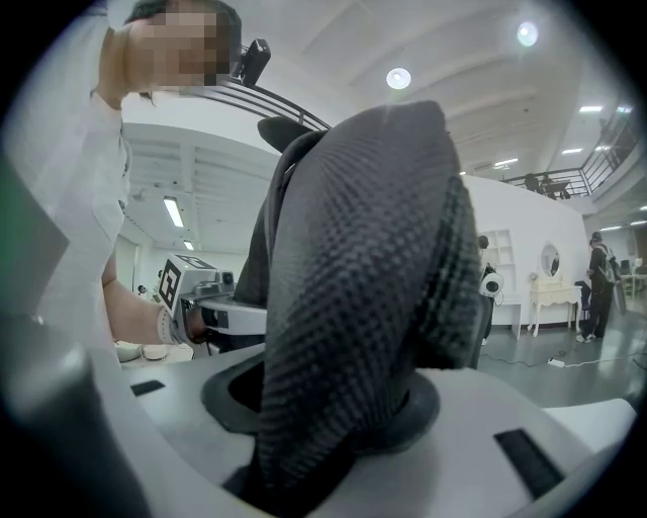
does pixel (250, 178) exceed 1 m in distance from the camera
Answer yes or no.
yes
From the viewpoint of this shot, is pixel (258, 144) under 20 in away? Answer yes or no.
no
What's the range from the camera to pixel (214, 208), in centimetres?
233.7 cm
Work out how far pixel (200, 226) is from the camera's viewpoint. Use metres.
2.836 m
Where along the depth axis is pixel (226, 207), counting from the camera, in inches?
93.8 in
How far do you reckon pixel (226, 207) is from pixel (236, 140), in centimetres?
168.1 cm
